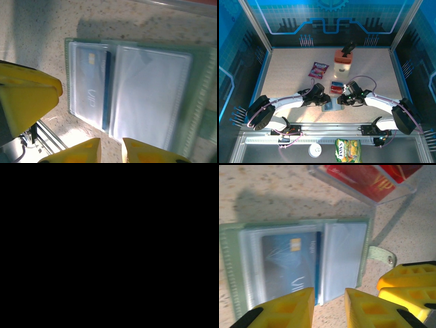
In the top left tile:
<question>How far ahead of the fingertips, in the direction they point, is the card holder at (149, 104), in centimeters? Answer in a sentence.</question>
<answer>The gripper's remaining advance to be level with the card holder at (149, 104) is 3.4 centimeters.</answer>
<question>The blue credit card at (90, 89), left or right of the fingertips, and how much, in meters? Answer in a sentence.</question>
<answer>The lateral move that lines the hand up with the blue credit card at (90, 89) is 0.023 meters to the left.</answer>
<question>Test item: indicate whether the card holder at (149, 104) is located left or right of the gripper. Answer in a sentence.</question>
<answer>Measured against the claw, the card holder at (149, 104) lies right.</answer>
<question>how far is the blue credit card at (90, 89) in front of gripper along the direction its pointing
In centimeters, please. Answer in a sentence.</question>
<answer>Only counting the approach direction, the blue credit card at (90, 89) is forward of the fingertip plane by 7.9 centimeters.</answer>
